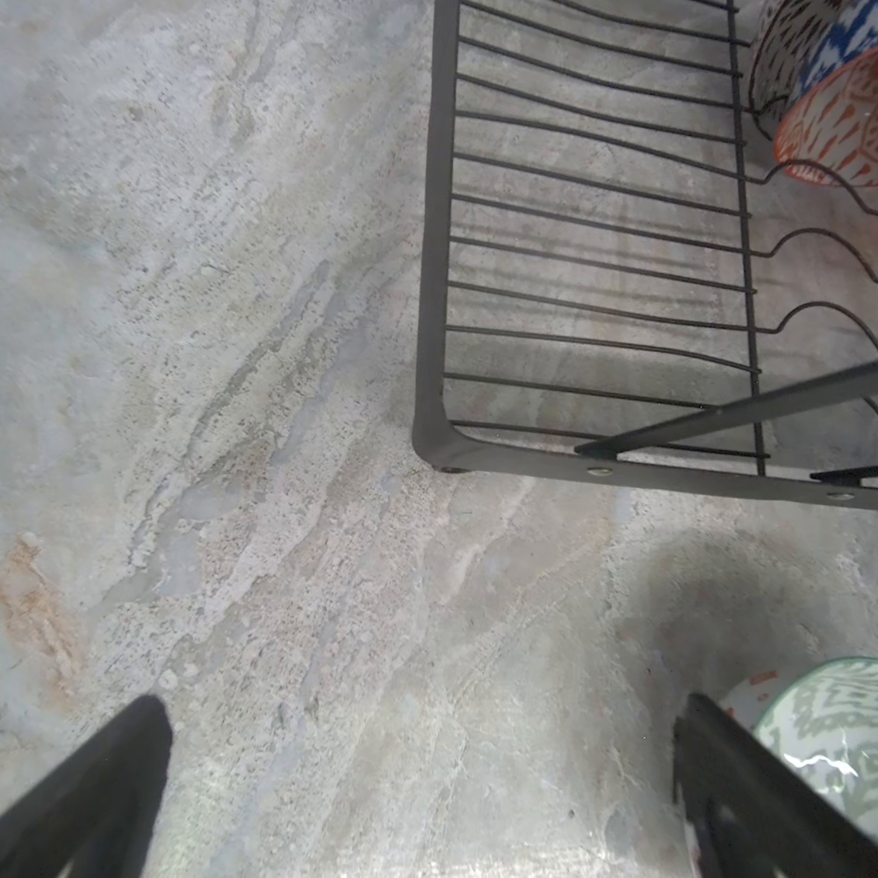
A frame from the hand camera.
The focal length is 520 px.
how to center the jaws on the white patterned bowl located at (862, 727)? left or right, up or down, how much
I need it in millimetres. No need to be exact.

Right 177 millimeters, then down 110 millimeters

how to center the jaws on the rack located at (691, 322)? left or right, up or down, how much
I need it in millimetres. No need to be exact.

Right 129 millimeters, then up 14 millimeters

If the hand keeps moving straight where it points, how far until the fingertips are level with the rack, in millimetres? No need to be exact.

181 millimeters

